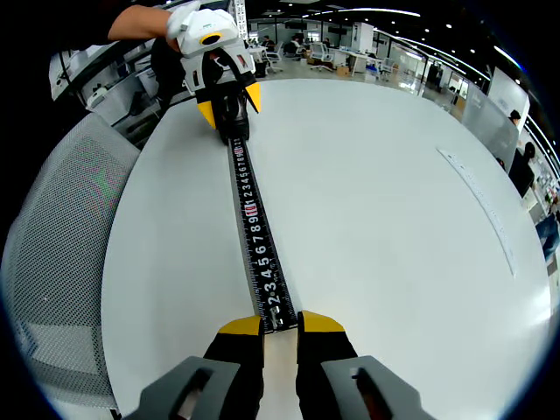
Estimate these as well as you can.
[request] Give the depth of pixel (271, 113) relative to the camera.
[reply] 29.0 centimetres
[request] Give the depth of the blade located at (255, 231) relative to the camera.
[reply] 15.5 centimetres
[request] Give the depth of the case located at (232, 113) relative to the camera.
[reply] 21.9 centimetres
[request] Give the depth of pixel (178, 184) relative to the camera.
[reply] 20.5 centimetres
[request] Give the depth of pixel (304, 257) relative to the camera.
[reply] 14.9 centimetres
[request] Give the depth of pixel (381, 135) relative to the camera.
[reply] 24.8 centimetres
